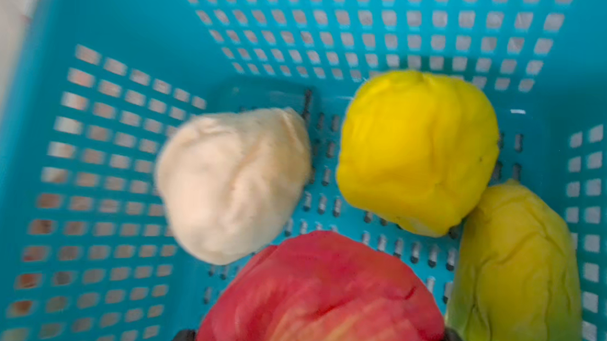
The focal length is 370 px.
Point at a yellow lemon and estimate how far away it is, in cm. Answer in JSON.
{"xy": [417, 151], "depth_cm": 14.6}
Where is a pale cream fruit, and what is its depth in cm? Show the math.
Pixel: (232, 178)
Edges: (159, 195), (308, 180)
Apparent size = √((308 - 159)² + (195 - 180)²) = 150 px
Actual size ≈ 7.2 cm
Distance = focal length · actual size / apparent size = 370 · 7.2 / 150 = 17.8 cm
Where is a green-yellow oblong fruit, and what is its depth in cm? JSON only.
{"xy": [520, 288], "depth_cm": 13.9}
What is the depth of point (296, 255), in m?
0.084
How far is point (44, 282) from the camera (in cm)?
16.1
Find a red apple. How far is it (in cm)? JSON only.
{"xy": [321, 328], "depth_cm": 6.8}
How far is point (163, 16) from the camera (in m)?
0.187
